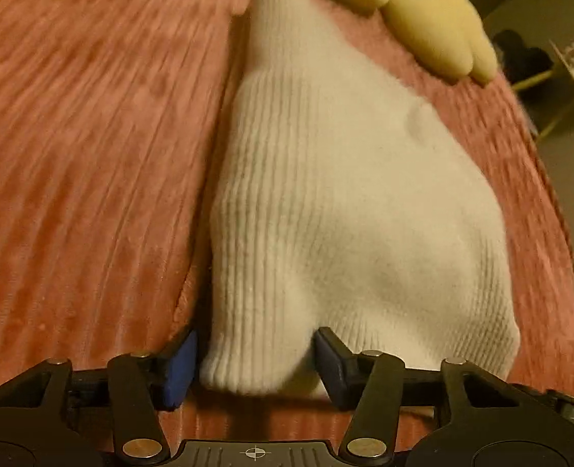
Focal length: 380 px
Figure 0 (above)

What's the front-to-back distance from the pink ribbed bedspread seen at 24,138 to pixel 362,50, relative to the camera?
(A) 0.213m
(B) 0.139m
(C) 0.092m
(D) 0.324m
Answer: A
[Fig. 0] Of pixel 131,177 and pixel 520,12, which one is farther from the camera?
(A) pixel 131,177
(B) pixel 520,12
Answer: B
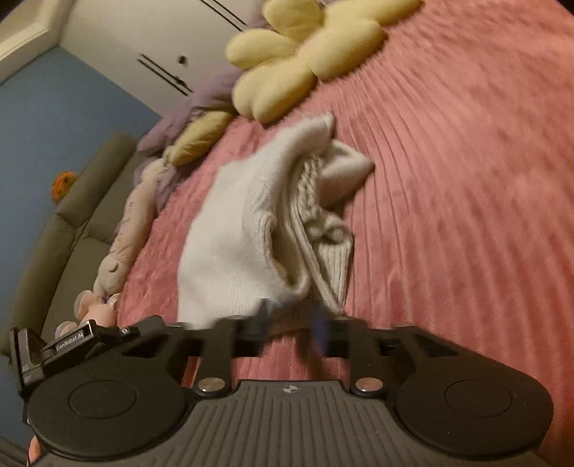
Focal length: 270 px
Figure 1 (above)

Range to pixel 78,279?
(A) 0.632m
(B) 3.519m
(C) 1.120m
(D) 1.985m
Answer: C
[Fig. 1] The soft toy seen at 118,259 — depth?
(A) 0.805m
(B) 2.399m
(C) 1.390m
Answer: A
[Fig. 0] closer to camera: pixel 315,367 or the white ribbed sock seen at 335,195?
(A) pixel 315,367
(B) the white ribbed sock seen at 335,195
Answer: A
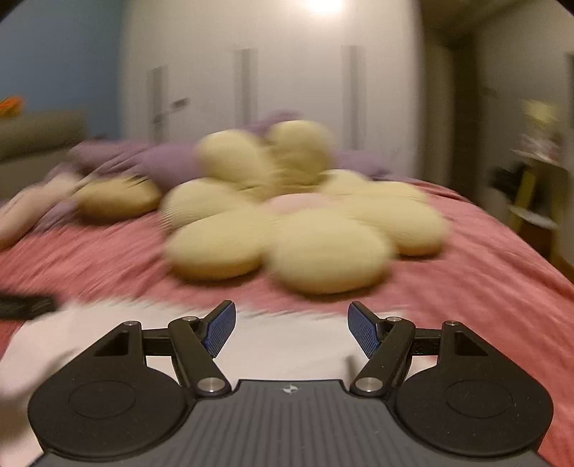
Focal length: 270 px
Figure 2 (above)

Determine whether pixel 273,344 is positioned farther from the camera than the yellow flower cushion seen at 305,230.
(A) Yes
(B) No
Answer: B
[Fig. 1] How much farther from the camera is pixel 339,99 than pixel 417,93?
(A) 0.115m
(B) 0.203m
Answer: A
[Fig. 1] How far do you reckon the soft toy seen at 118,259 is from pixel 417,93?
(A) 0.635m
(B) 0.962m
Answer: B
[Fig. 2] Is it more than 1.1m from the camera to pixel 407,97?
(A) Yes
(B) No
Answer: A
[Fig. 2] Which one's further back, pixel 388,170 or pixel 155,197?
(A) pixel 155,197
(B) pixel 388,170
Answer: B
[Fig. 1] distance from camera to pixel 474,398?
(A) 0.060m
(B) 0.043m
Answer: B
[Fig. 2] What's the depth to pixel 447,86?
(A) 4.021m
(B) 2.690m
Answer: B
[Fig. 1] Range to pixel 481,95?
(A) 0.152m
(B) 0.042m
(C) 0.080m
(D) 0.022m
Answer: A
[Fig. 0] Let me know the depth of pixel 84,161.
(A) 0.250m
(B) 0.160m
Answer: B
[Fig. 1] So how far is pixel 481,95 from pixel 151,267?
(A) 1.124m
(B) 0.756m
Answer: B
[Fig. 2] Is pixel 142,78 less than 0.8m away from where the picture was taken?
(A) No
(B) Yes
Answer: A
